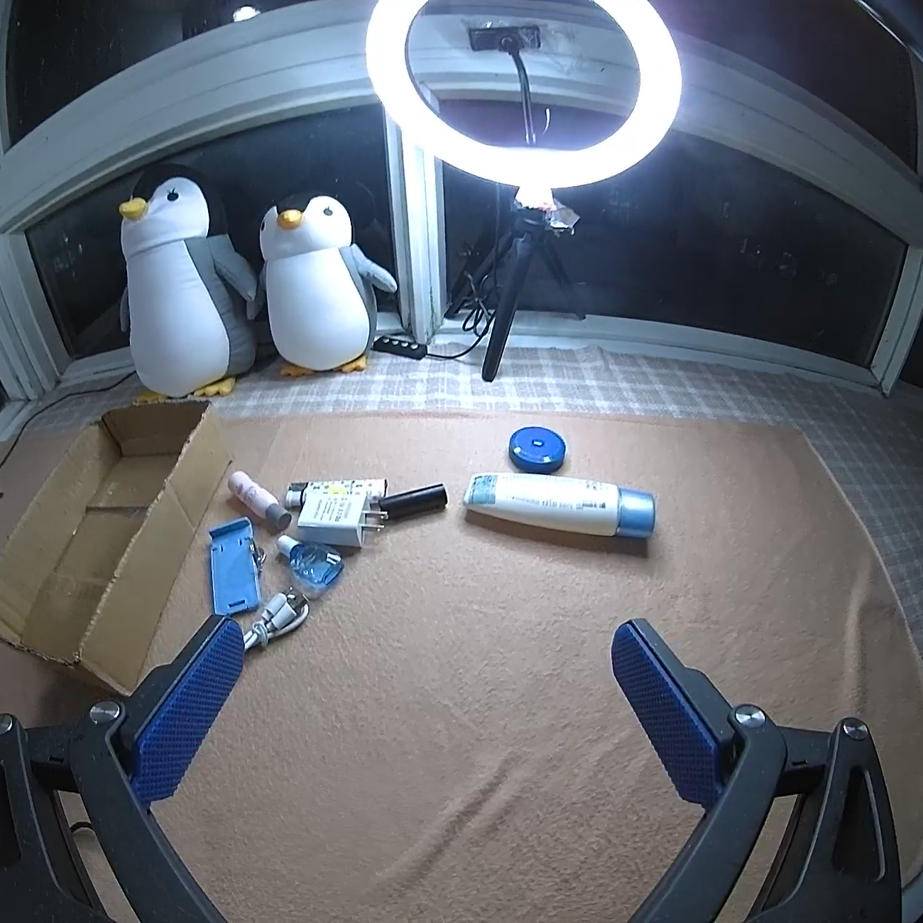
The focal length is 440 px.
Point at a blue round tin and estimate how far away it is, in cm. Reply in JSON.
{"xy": [536, 449], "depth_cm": 36.1}
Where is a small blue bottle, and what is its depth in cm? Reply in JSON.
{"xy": [318, 565], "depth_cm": 29.3}
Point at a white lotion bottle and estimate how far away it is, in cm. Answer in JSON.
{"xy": [559, 505], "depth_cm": 30.2}
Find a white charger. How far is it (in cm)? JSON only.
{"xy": [336, 522], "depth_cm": 30.3}
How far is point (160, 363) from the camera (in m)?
0.442
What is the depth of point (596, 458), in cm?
37.0
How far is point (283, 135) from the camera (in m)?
0.377
